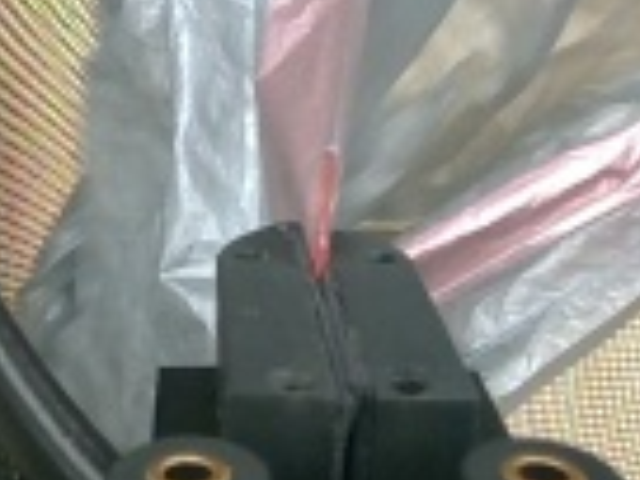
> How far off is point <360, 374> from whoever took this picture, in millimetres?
84mm
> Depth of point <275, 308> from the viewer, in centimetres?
9.1cm
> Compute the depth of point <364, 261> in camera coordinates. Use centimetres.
10.6cm
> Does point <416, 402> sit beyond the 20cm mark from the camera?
No
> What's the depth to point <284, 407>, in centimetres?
8.0cm
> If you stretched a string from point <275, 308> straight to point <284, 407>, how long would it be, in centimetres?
1.3cm
